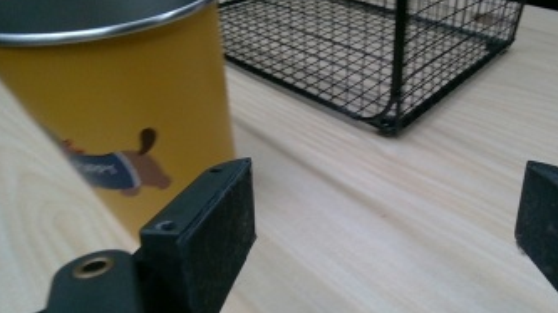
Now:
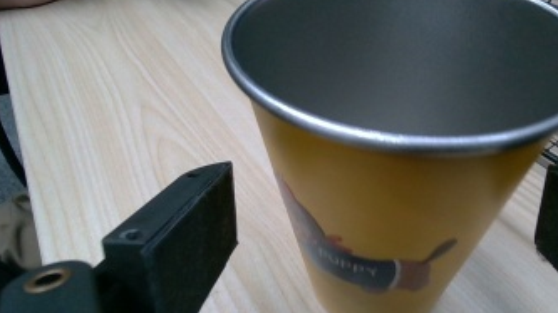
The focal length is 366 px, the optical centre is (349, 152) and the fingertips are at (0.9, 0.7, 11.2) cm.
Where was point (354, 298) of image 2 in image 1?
[125, 208]
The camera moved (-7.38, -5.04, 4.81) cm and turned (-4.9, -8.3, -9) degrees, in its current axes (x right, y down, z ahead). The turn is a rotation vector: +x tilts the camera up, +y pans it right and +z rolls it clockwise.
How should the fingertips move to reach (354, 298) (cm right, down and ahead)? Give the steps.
In image 1: (125, 208)
Lens distortion: small
Corrected for the turn = (125, 208) rotated by (4.9, 8.3, 9) degrees = (190, 145)
Shift in x = 190 - 354 = -164 px
Pixels from centre = 190 - 349 = -159 px
Depth = (focal length * move right - pixels from centre * move ahead) / shift = (366 * (-7.38) - (-159) * 4.81) / (-164) = (-2701.08 - (-764.79)) / (-164) = -1936.29 / (-164) = 11.8 cm
Right of the camera = (x - centre x) * depth / focal length = (354 - 349) * 11.8 / 366 = 0.2 cm
Down from the camera = (y - centre y) * depth / focal length = (298 - 152) * 11.8 / 366 = 4.7 cm
From the fingertips = (right, down, depth) - fingertips = (0.2, 4.7, 11.8) - (0.9, 0.7, 11.2) = (-0.7, 4.0, 0.6) cm
If I closed now, would that point be between the fingertips? no
